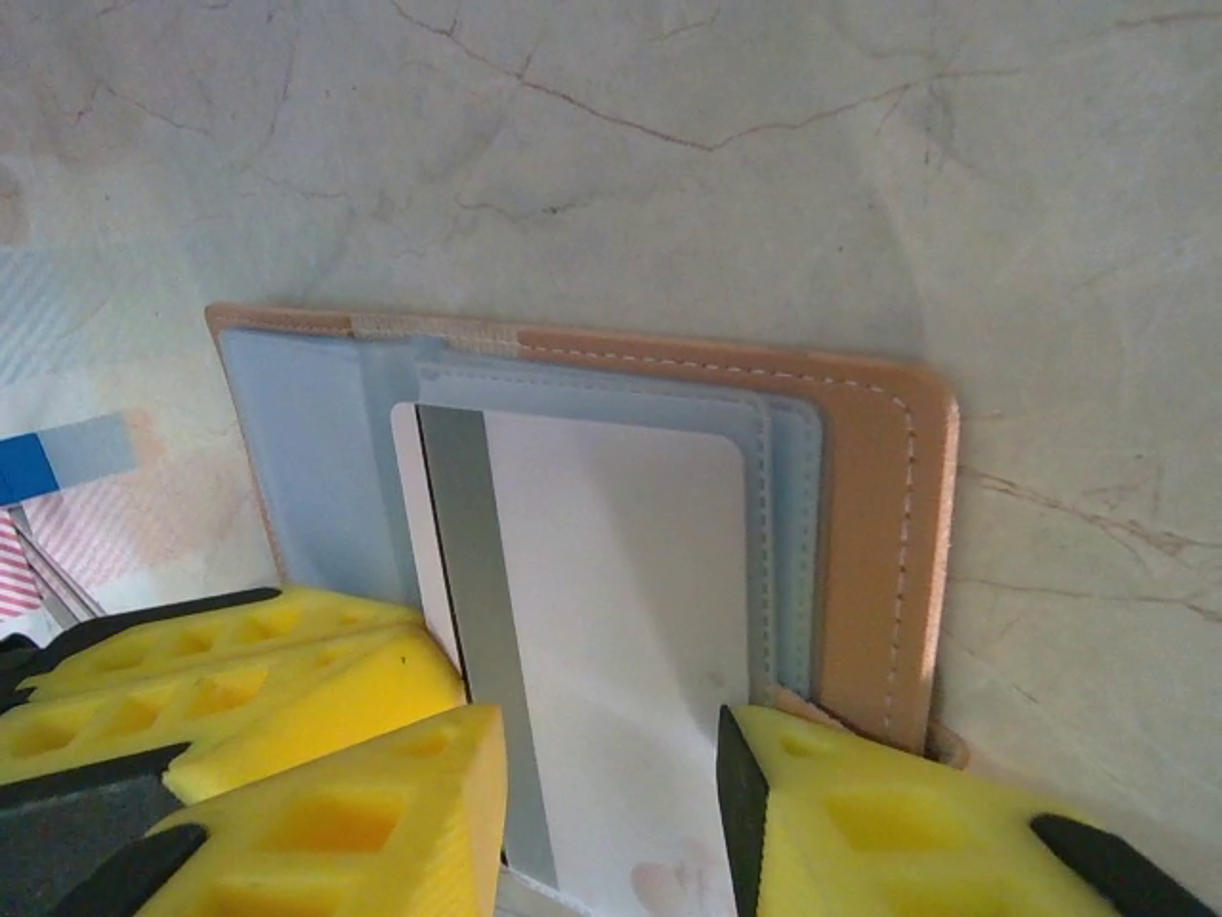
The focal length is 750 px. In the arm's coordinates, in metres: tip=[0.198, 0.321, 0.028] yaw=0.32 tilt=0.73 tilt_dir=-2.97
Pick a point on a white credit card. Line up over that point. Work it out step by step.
White credit card: at (611, 574)
Spot straight below the gripper: (665, 703)
Error right in the image ≈ -0.008 m
Error up in the image ≈ 0.017 m
Image right, in the arm's axes = (cos(yaw), sin(yaw)) = (cos(0.32), sin(0.32)) = (0.949, 0.315)
Image up, in the arm's axes = (-sin(yaw), cos(yaw)) = (-0.315, 0.949)
Move = error right × image right + error up × image up = -0.008 × (0.949, 0.315) + 0.017 × (-0.315, 0.949) = (-0.013, 0.014) m
Target = tip + move = (0.198, 0.321) + (-0.013, 0.014) = (0.185, 0.335) m
Distance to move = √((-0.013)² + 0.014²) = 0.019 m
Already lined up (within 0.02 m)? 0.019 < 0.02, so yes
